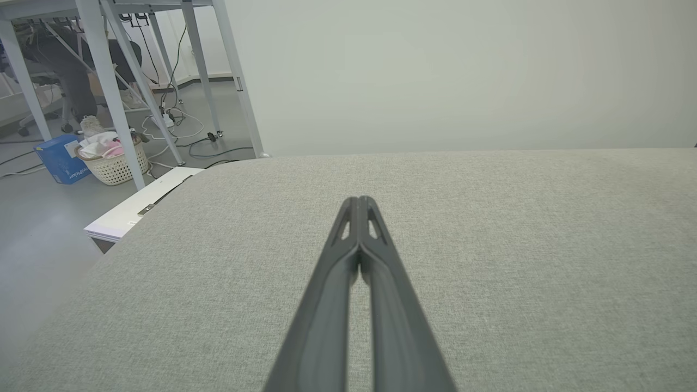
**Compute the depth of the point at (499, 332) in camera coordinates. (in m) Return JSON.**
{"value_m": 0.204}

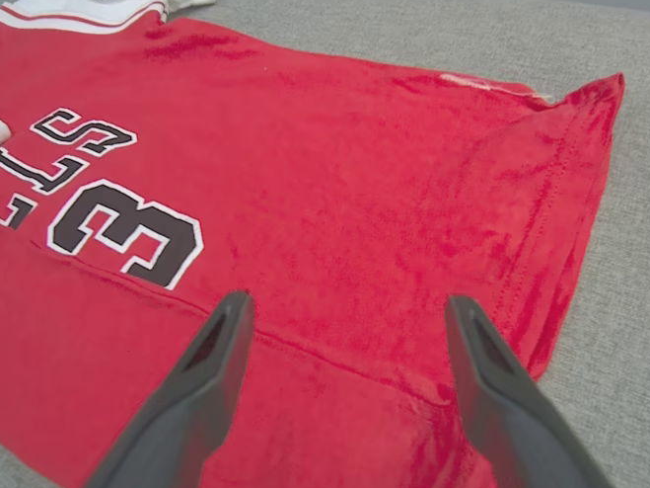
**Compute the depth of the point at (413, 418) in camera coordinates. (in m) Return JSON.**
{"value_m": 0.163}

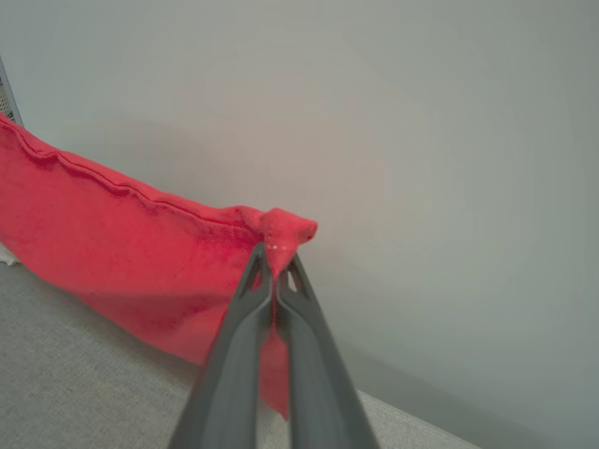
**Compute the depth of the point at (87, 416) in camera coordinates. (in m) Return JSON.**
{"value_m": 0.196}

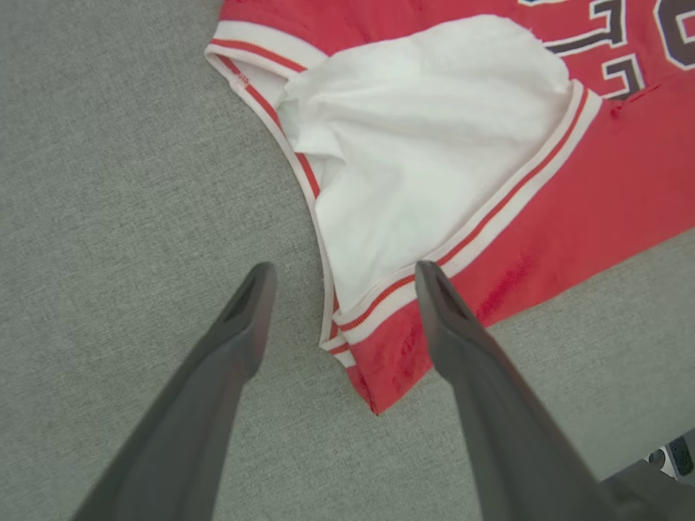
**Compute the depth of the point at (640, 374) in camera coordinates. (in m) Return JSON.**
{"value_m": 0.205}

